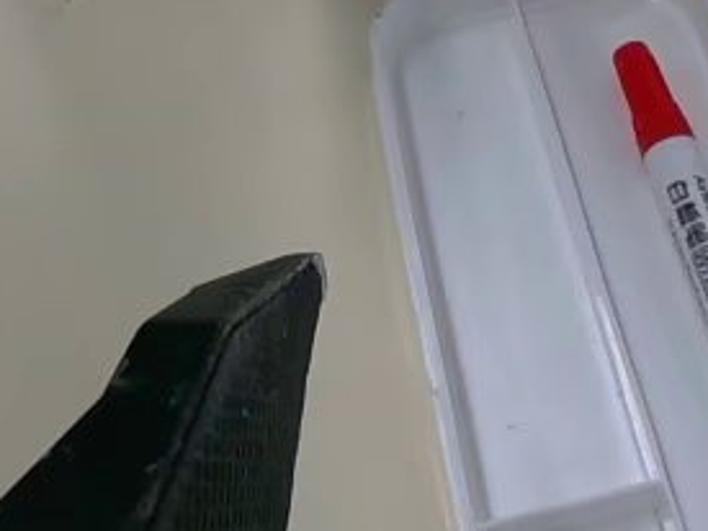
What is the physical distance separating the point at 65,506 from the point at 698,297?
0.178 m

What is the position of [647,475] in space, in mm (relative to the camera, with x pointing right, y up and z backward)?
(60, -43, -207)

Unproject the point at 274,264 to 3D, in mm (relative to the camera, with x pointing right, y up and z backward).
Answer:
(-8, 0, -107)

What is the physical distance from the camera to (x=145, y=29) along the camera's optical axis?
0.285 m

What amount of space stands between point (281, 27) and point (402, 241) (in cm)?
7.5

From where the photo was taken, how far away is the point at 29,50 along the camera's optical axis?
0.289 metres

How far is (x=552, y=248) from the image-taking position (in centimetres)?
23.3

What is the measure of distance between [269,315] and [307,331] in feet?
0.047

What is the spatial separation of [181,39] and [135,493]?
9.01 inches

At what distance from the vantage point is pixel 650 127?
234mm

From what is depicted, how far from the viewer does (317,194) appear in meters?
0.252

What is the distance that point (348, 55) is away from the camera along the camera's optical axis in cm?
26.9

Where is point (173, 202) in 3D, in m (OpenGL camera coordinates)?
(-0.043, 0.016, -0.258)

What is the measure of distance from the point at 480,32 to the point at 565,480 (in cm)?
11.9

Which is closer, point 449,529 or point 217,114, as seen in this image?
point 449,529

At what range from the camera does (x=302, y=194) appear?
0.829ft

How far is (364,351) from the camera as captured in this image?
23.2cm

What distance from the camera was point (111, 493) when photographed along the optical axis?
68 mm
